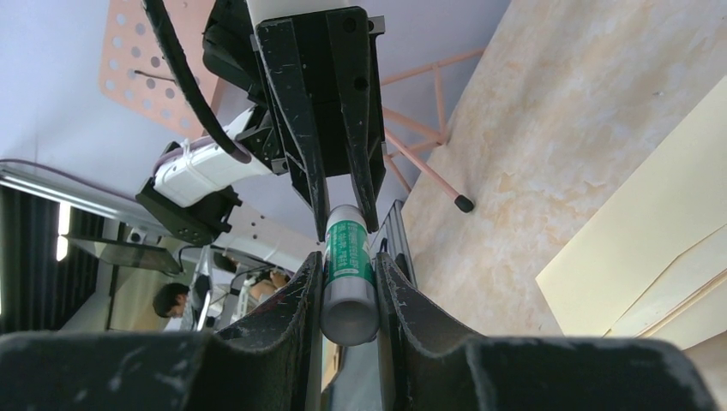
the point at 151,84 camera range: 711 millimetres.
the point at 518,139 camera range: 498 millimetres.
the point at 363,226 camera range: 170 millimetres.
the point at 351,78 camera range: 202 millimetres.
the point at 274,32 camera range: 199 millimetres.
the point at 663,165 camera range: 284 millimetres.
